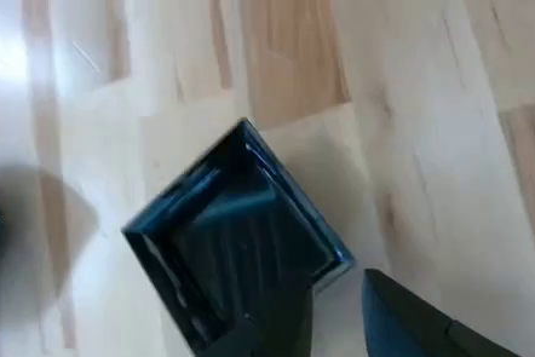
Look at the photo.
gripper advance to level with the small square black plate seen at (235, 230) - 1.3 in
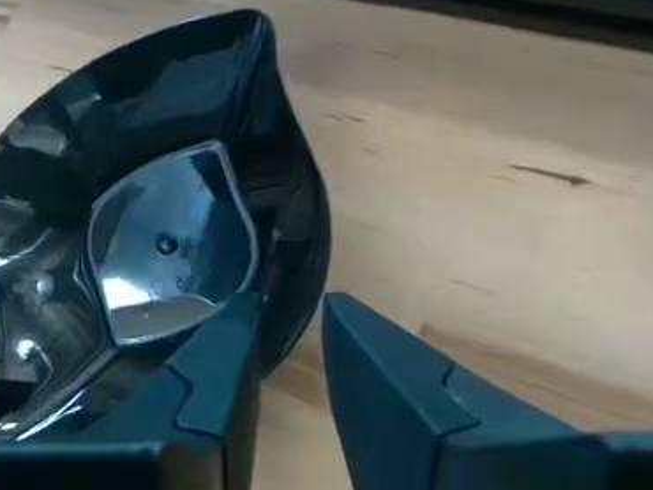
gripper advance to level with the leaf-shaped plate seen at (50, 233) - 0.8 in
